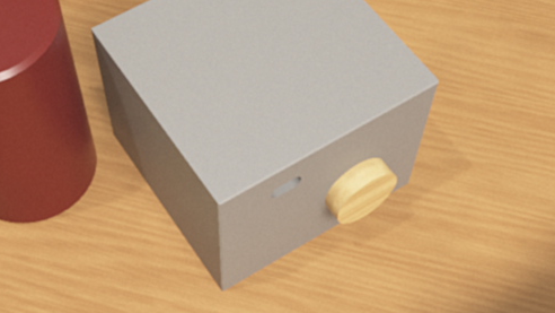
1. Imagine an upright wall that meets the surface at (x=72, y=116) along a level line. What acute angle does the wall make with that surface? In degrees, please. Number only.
0
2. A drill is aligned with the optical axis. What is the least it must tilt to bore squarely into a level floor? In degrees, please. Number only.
32
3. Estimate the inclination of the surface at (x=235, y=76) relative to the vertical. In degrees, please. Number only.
90
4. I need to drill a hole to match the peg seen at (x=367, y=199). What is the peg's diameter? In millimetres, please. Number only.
21
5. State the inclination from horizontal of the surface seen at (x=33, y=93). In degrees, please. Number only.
90
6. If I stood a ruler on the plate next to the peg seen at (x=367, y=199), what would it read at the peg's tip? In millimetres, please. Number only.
7
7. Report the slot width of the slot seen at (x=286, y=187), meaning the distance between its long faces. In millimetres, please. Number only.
5
